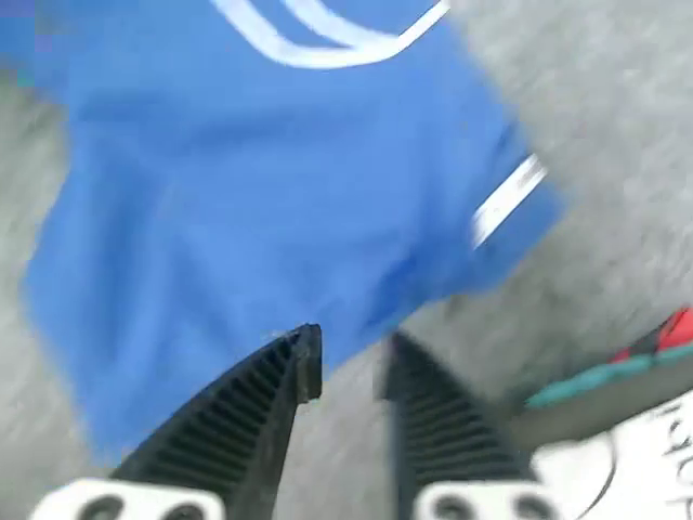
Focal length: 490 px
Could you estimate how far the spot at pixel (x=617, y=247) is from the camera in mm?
251
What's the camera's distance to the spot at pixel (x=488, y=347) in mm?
247
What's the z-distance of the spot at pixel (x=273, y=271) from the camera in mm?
222
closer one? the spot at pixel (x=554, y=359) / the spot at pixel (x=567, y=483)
spot at pixel (x=567, y=483)
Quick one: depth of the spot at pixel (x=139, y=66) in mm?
198
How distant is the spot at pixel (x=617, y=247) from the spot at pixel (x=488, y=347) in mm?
83
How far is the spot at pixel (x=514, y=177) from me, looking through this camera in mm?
236
